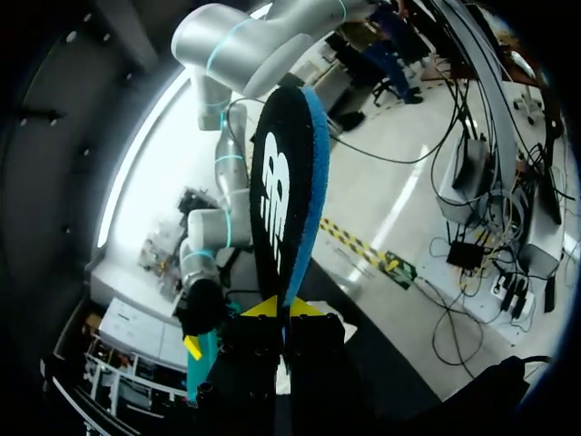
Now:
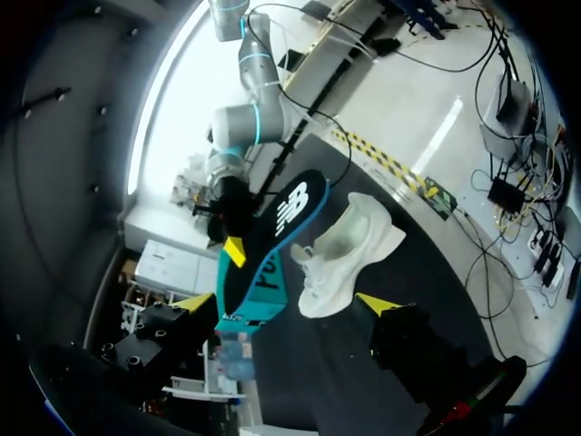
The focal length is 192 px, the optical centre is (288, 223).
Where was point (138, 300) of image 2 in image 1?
[100, 355]
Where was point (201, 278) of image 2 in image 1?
[165, 345]
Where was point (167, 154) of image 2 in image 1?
[139, 215]
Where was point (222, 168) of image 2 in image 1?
[198, 271]
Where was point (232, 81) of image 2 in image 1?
[207, 151]
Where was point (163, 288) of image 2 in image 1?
[128, 349]
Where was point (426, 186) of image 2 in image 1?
[386, 260]
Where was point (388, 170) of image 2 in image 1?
[350, 248]
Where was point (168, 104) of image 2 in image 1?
[145, 164]
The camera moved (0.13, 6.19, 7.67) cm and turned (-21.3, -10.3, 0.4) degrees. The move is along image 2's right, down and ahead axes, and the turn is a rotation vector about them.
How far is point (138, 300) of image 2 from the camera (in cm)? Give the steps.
Match in image 1: (100, 355)
Lens distortion: too large to triangulate
Depth ≈ 230.7 cm
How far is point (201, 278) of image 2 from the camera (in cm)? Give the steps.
Match in image 1: (165, 345)
Lens distortion: too large to triangulate
Depth ≈ 306.5 cm
